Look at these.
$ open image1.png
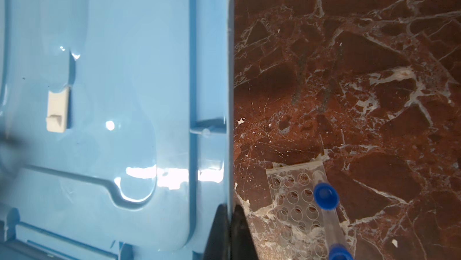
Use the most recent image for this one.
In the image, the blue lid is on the right.
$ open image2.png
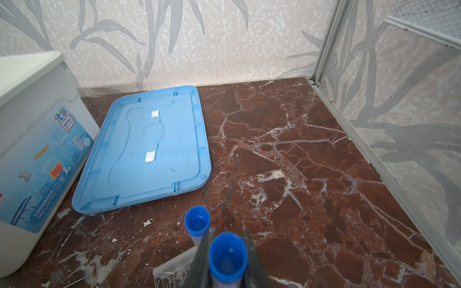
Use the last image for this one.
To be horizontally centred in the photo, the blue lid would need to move right.
